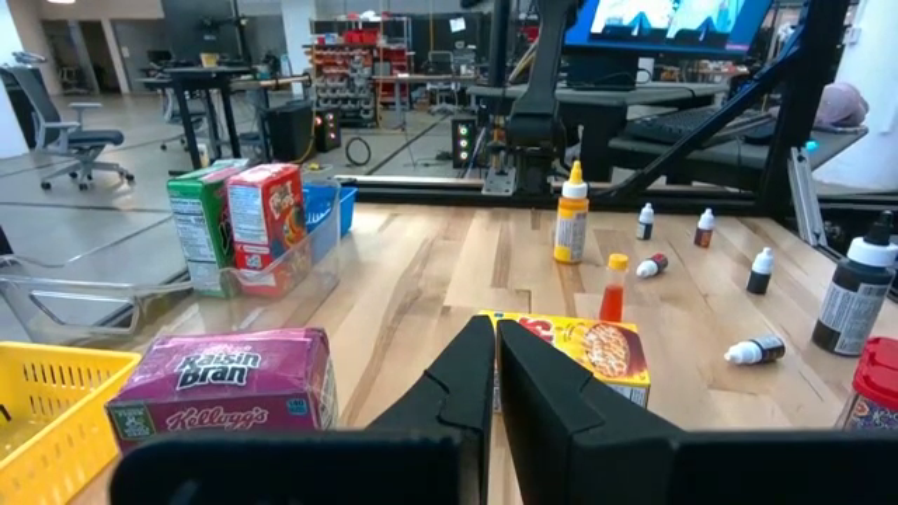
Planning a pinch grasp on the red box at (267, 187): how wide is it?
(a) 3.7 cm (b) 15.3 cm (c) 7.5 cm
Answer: c
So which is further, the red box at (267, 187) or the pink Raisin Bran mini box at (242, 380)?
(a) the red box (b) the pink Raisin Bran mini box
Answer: a
